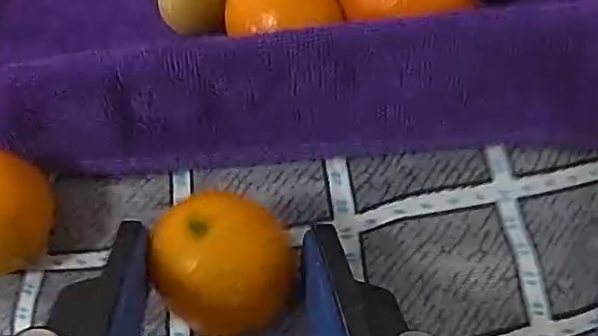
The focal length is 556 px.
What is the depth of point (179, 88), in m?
0.133
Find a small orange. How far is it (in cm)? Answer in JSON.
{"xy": [221, 261], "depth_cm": 10.0}
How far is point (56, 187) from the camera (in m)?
0.155
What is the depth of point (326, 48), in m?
0.124
